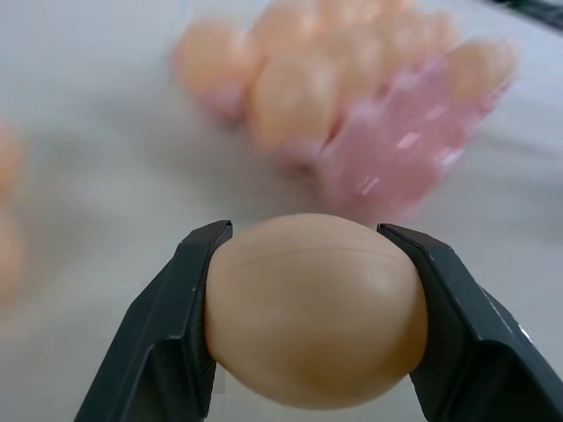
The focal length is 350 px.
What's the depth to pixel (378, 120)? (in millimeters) Its depth is about 162 millimeters.
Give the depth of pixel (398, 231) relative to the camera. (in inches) Its depth is about 3.4 inches.
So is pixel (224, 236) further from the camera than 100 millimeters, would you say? no
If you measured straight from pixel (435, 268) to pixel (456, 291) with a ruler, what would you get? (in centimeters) Around 0.6 centimeters.
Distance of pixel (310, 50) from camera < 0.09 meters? no
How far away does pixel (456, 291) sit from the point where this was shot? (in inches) Roughly 2.5 inches from the viewpoint.
